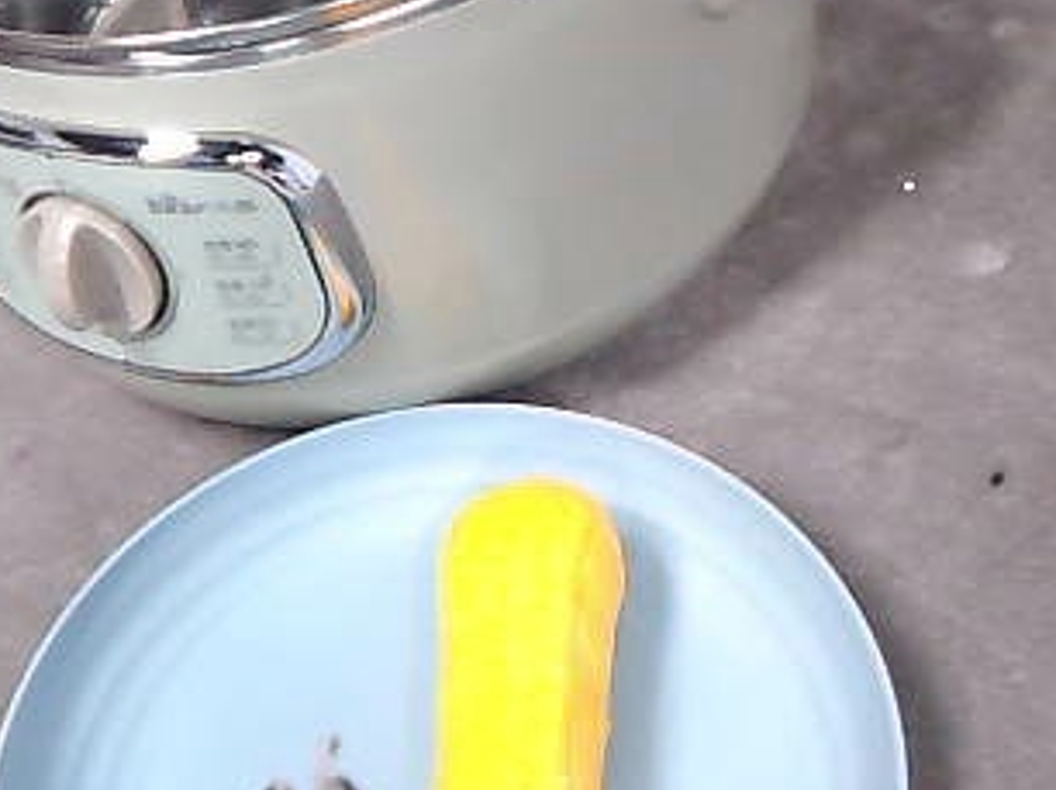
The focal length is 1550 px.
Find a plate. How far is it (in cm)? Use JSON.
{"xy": [260, 629], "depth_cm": 38.7}
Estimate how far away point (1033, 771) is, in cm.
32.4
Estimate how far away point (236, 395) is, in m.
0.397
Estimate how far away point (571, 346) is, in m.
0.392
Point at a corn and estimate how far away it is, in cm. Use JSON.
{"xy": [536, 553], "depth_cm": 34.5}
